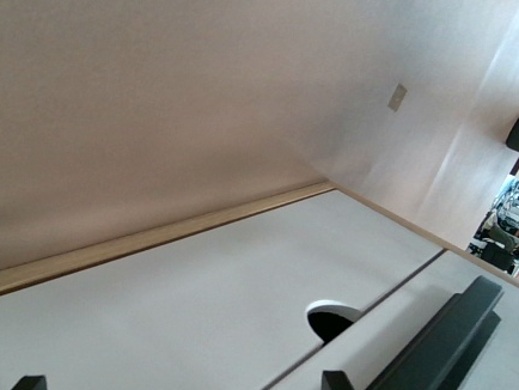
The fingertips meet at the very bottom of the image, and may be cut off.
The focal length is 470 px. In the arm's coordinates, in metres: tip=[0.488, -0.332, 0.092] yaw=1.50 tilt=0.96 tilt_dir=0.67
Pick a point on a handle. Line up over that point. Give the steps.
Handle: at (440, 352)
Going straight down, the gripper lands at: (42, 236)
Gap right in the image ≈ 0.106 m
Gap up in the image ≈ -0.042 m
Image right, in the arm's axes = (cos(yaw), sin(yaw)) = (cos(1.50), sin(1.50)) = (0.071, 0.997)
Image up, in the arm's axes = (-sin(yaw), cos(yaw)) = (-0.997, 0.071)
Move = gap right × image right + gap up × image up = 0.106 × (0.071, 0.997) + (-0.042) × (-0.997, 0.071) = (0.049, 0.103) m
Target = tip + move = (0.488, -0.332) + (0.049, 0.103) = (0.537, -0.229) m
Length of the move = √(0.049² + 0.103²) = 0.114 m
Lined up already (within 0.02 m)? 0.114 ≥ 0.02, so no
